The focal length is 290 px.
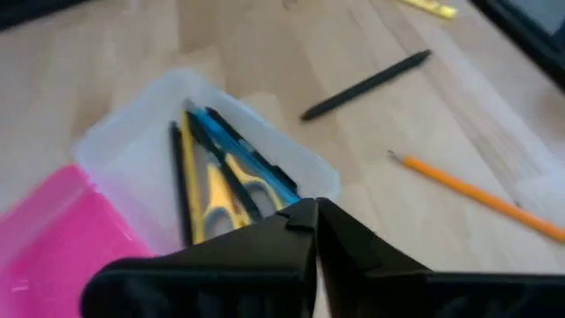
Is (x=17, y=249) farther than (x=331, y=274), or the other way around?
(x=17, y=249)

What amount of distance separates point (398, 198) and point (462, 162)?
0.197 feet

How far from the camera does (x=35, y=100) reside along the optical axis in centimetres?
36.1

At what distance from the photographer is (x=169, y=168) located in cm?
26.8

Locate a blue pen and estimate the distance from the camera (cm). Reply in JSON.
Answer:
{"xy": [243, 159], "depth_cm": 24.9}

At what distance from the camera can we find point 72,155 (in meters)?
0.31

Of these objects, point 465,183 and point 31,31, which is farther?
point 31,31

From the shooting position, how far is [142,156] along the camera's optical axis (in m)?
0.28

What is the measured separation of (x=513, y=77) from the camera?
25.5 cm

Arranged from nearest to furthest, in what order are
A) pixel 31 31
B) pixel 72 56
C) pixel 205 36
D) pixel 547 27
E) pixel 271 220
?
pixel 271 220
pixel 547 27
pixel 205 36
pixel 72 56
pixel 31 31

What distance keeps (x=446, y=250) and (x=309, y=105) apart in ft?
0.55

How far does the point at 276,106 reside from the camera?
11.23 inches

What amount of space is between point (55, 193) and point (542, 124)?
1.386 ft

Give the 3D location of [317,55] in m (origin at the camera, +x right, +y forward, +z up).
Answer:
(0.035, 0.309, 0.115)

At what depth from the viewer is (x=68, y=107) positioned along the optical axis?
1.127 ft

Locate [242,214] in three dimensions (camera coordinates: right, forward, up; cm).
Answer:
(-3.3, 22.4, -4.1)

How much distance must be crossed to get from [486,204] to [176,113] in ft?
0.94

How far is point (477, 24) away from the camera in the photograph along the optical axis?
29.0 cm
